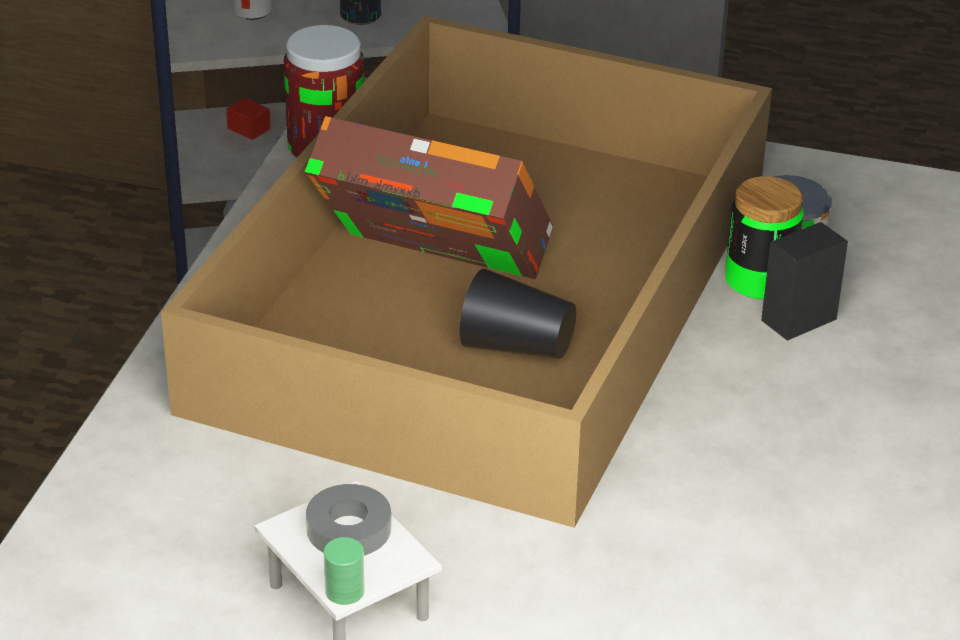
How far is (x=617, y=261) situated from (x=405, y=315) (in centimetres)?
23.6

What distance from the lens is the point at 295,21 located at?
3373mm

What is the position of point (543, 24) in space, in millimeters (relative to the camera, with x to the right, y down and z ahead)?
(111, -517, 3686)

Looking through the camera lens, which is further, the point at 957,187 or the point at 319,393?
the point at 957,187

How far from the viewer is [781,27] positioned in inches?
174.11

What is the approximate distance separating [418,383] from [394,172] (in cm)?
28.4

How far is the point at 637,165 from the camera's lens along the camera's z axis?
2316 millimetres

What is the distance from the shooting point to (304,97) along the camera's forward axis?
2.257 meters

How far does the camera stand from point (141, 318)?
357.5 centimetres

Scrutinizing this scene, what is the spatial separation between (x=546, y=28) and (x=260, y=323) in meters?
1.726

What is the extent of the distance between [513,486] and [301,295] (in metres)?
0.378

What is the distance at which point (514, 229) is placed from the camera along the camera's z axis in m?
2.028

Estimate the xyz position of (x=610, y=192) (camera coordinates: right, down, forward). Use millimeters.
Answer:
(141, -137, 2272)

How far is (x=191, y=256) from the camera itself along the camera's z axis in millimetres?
3695

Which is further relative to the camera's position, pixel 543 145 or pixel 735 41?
pixel 735 41

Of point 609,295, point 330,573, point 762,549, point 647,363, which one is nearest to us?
point 330,573

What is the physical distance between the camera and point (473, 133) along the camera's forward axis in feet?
7.756
